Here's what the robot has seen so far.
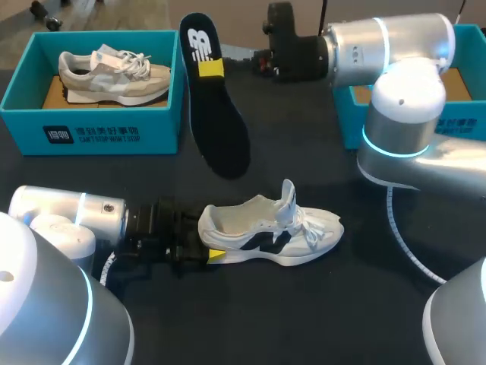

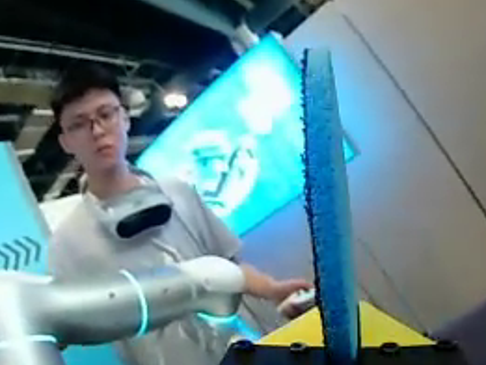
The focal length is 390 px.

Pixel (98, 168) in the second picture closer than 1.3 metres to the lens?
Yep.
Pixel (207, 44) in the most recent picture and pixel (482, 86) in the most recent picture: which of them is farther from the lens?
Pixel (207, 44) in the most recent picture.
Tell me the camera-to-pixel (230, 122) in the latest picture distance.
1.77 metres.
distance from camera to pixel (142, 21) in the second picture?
6.35 metres.
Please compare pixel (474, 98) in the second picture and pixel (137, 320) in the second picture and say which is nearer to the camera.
Pixel (137, 320) in the second picture.
